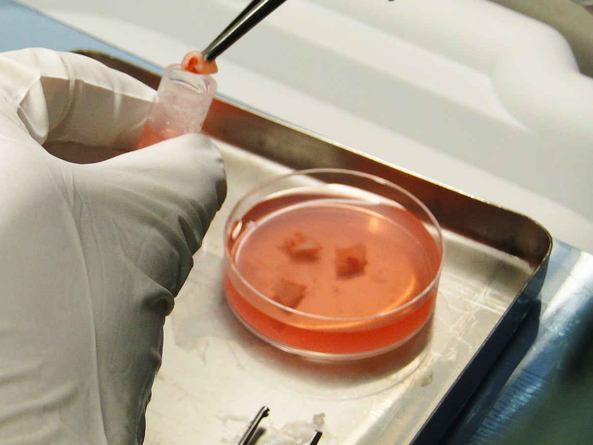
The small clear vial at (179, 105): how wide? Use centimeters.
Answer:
1.4 centimeters
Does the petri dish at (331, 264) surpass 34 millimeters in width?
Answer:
yep
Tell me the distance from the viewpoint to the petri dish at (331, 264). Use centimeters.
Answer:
28.7 centimeters
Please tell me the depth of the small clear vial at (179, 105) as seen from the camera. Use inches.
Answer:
11.3 inches
